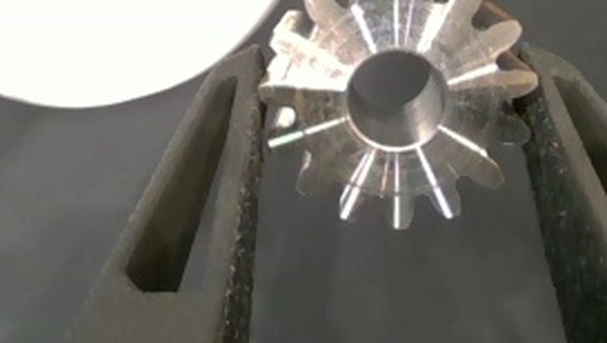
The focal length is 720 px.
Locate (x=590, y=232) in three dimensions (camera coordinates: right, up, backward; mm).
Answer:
(34, -7, -87)

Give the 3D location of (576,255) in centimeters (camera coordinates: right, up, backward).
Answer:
(3.5, -1.0, -9.2)

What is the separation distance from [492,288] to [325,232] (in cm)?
5.6

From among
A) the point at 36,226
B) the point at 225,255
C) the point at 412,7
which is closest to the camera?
the point at 225,255

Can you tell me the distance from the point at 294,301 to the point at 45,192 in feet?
0.290

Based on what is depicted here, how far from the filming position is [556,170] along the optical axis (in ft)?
0.321

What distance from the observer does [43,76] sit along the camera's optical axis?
22.1 centimetres

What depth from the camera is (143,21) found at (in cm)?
21.5

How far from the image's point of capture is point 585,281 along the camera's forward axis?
0.293ft

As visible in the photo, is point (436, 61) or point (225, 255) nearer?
point (225, 255)

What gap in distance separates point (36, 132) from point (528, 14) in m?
0.159

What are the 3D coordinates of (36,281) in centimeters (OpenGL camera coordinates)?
(-8.8, -3.6, -24.6)

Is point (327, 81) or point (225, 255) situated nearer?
point (225, 255)

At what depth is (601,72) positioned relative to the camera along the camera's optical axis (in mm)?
215

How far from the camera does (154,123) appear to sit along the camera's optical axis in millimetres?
230

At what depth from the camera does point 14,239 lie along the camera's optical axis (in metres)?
0.243

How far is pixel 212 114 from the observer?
0.103 metres

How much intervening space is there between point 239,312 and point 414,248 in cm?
15.2

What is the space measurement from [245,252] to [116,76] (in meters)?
0.143

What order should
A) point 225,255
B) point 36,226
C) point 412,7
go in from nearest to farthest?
1. point 225,255
2. point 412,7
3. point 36,226

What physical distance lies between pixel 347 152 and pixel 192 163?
2.6 cm

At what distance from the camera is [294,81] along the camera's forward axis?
107 millimetres
